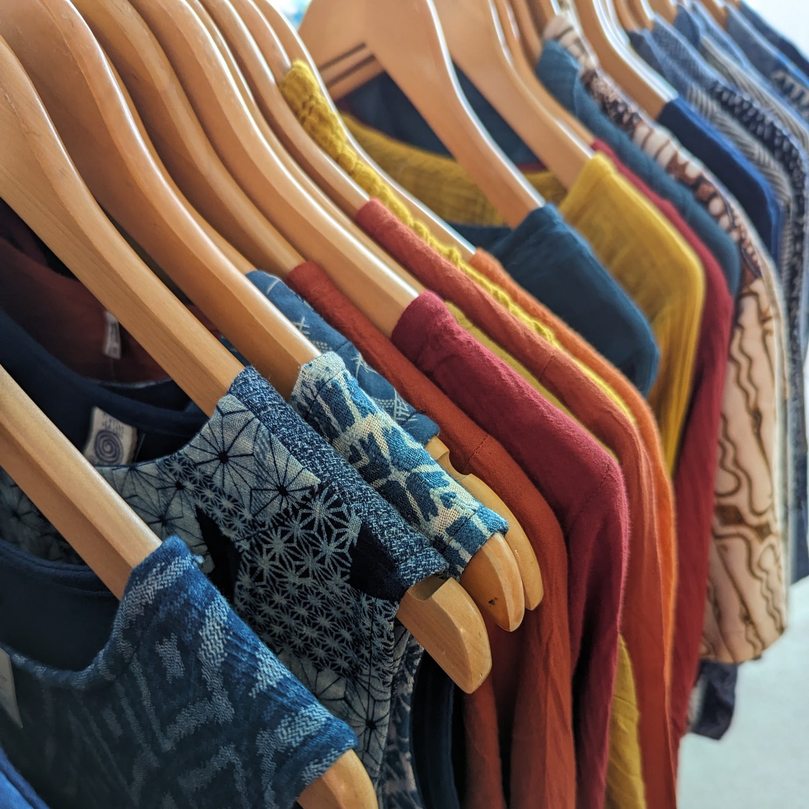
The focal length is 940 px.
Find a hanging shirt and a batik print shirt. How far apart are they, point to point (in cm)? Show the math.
Hanging shirt: at (633, 406), depth ~ 37.4 cm
Batik print shirt: at (738, 404), depth ~ 46.3 cm
Gap across the image ~ 7.3 cm
Depth gap = 46.3 - 37.4 = 8.9 cm
Total distance = sqrt(gap across the image**2 + depth gap**2) = sqrt(7.3**2 + 8.9**2) = 11.5 cm
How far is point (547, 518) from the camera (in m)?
0.33
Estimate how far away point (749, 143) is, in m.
0.53
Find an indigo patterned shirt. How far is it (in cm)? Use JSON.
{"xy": [346, 355], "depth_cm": 33.6}
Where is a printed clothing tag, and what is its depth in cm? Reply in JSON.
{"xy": [109, 440], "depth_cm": 36.9}
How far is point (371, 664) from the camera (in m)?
0.32
